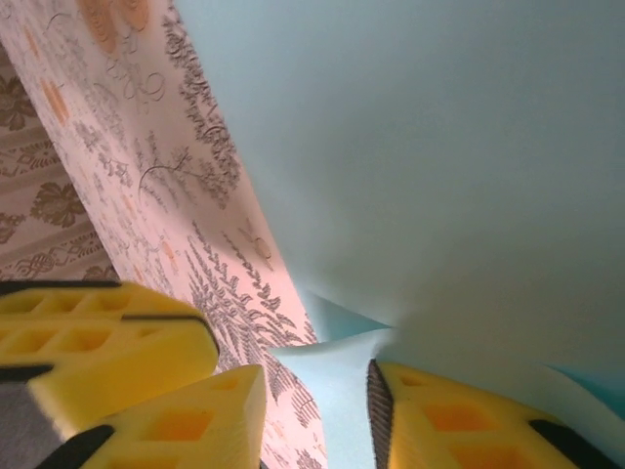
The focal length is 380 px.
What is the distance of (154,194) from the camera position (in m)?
0.194

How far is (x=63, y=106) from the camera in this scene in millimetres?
282

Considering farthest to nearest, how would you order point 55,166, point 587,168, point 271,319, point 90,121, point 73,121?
point 55,166 > point 73,121 > point 90,121 > point 271,319 > point 587,168

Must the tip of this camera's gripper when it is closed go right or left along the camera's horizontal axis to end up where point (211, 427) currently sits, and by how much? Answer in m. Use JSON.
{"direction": "left", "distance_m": 0.018}

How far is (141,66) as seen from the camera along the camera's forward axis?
0.132 metres

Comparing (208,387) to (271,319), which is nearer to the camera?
(208,387)

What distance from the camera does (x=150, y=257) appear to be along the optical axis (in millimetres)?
277

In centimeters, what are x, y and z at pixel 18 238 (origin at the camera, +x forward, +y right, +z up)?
(49.8, -39.3, -0.6)

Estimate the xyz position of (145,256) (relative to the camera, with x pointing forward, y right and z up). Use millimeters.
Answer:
(297, -133, -17)

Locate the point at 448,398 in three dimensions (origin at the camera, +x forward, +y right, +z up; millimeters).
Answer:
(71, 25, -31)

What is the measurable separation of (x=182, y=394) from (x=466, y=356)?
55mm

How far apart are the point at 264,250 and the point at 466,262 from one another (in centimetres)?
7.2

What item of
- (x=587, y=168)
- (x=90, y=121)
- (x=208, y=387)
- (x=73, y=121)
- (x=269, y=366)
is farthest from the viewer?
(x=73, y=121)

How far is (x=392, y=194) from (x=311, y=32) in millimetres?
32

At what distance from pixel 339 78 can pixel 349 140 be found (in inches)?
0.42

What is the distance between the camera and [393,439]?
0.070 meters

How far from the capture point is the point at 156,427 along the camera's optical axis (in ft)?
0.210

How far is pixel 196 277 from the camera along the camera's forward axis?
0.204 metres

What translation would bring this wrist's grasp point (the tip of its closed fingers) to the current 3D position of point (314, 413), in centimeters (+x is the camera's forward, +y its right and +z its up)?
(6.2, -0.1, -3.8)

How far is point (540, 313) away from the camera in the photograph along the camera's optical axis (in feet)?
0.183

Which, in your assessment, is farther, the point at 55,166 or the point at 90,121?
the point at 55,166

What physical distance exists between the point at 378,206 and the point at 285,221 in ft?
0.118

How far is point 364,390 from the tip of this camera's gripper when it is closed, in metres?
0.020

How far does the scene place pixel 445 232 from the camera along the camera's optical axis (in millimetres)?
63

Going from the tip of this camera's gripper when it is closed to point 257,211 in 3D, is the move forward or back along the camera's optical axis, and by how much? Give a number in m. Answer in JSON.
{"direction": "forward", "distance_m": 0.020}

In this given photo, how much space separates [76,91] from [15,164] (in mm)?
349
